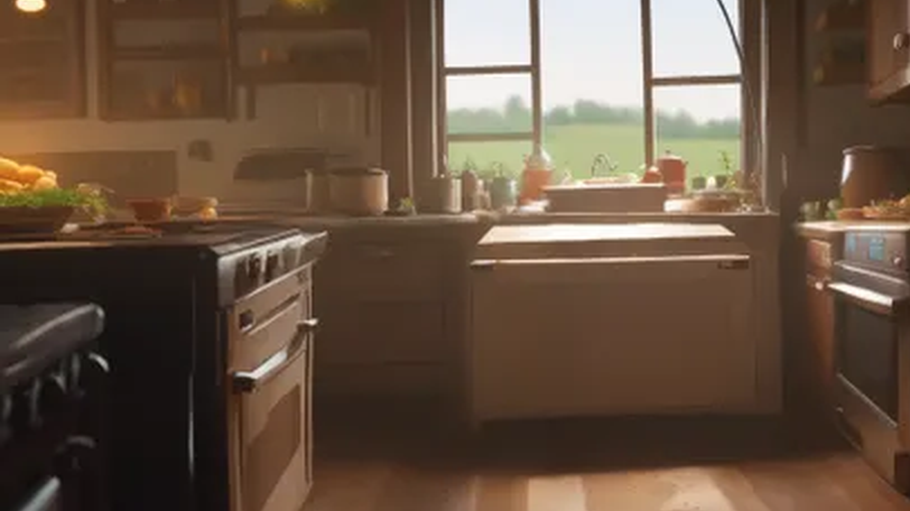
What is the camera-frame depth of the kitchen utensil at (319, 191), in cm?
439.1
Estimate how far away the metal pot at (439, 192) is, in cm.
435.9
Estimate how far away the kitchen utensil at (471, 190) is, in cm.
447.3
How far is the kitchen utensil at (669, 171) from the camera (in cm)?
458.6
